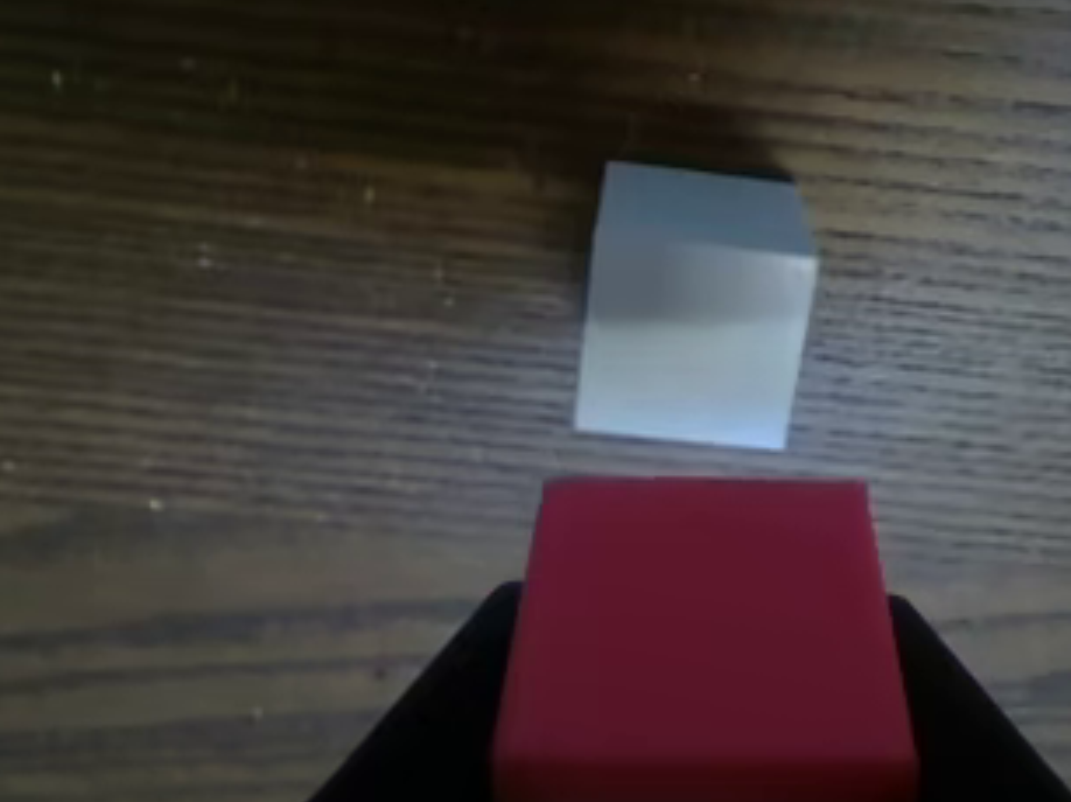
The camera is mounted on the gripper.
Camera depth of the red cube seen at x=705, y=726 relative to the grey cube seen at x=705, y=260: closer.
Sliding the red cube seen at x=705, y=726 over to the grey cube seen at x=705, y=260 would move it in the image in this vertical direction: up.
